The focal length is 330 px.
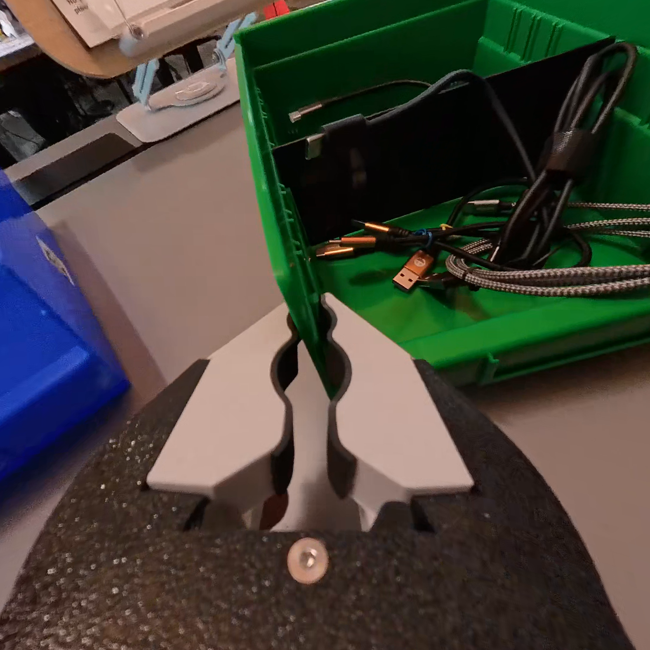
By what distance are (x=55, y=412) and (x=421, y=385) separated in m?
0.184

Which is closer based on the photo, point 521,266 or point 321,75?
point 521,266

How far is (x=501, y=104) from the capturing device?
0.200 meters

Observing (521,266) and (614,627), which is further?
(521,266)

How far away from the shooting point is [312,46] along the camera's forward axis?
0.271 metres

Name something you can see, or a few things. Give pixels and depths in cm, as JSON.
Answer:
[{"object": "green bin", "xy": [385, 22], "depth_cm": 26.8}, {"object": "blue bin", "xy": [1, 323], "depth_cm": 26.1}, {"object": "grey tabletop", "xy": [180, 245], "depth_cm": 28.5}, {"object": "black divider", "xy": [408, 168], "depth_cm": 21.9}]

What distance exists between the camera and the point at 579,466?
14.5 centimetres

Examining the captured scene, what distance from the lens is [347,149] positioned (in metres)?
0.199

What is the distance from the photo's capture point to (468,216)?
23.6 cm

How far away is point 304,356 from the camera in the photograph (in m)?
0.199

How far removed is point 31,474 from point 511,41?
428 mm

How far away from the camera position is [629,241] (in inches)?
8.03

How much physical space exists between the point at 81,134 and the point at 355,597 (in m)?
0.656

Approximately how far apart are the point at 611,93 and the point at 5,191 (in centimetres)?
38.5

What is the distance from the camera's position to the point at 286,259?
0.340 ft

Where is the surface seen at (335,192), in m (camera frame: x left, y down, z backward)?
(-0.006, -0.085, -0.217)

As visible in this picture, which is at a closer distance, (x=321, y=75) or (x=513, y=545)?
(x=513, y=545)

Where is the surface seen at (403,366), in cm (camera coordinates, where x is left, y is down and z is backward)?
(-2.2, 1.2, -9.5)
